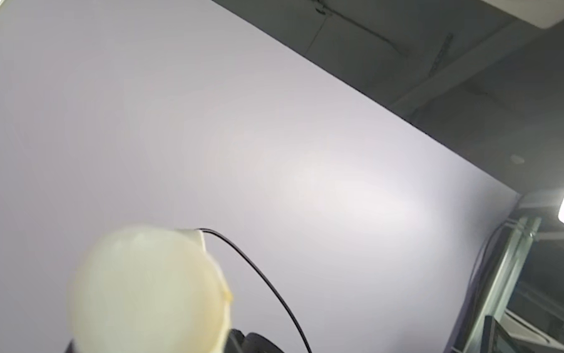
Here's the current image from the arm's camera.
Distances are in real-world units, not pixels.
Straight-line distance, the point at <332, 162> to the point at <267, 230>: 6.6 inches.
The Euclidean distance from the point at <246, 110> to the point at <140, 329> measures 29.8 inches.
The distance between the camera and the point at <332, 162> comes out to 32.7 inches.
